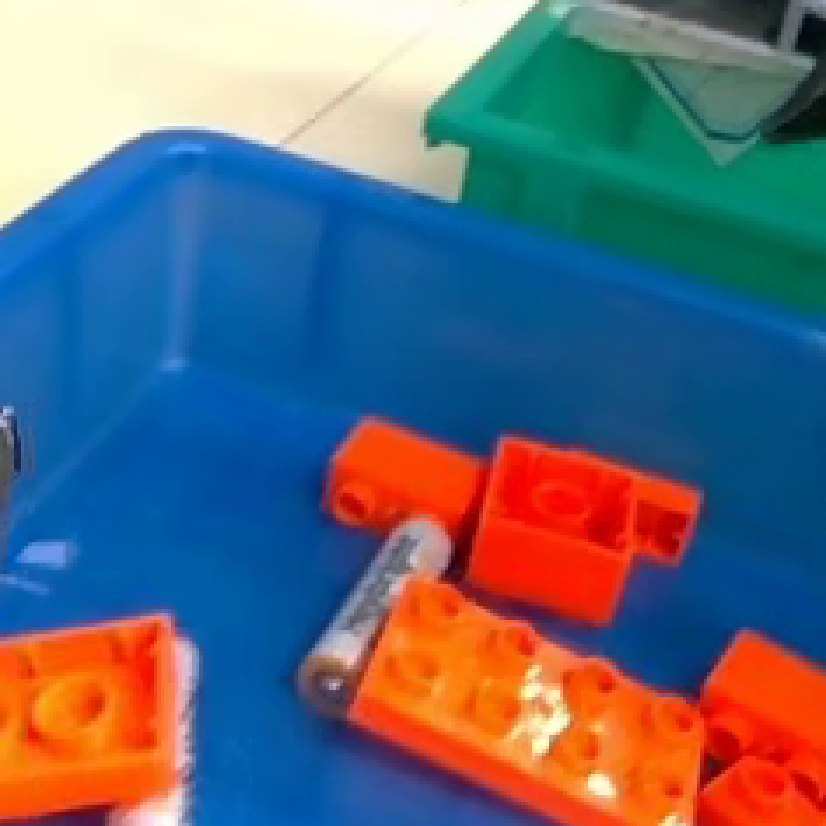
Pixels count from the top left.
How far does the orange plastic blocks at (526, 708) extend at its longest?
About 5.9 cm.
Looking at this photo, what's the depth of the big shallow blue plastic bin at (120, 260)?
Roughly 30.0 cm.
Please report the distance between the lens and the orange plastic blocks at (526, 708).
It's roughly 23.7 cm from the lens.
